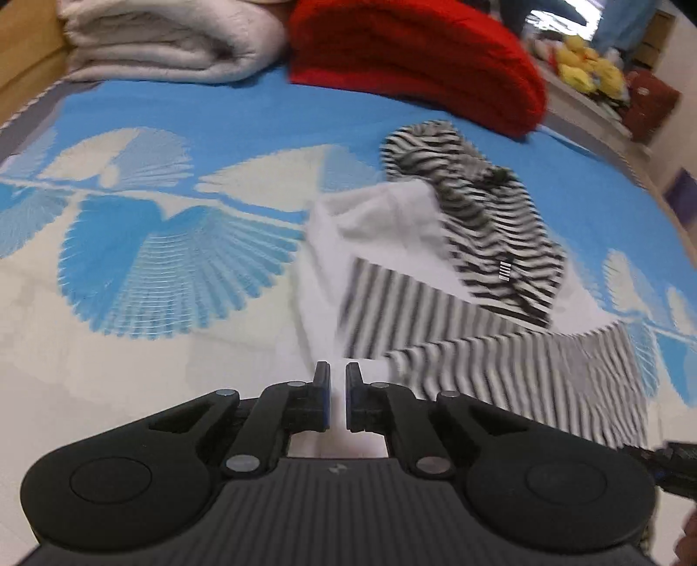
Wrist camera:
What is the depth value of the spot at [600, 144]? Report lengths in centimetres. about 89.8 cm
Tell me the distance from the viewpoint to the spot at [456, 103]. Report lengths in centimetres. about 55.9 cm
Length of the straight line joining the spot at [600, 144] and the spot at [456, 103]? Report lengths in centimetres. about 91.0 cm
Of the spot at [605, 215] and the spot at [390, 227], which sits deeper in the scene? the spot at [605, 215]
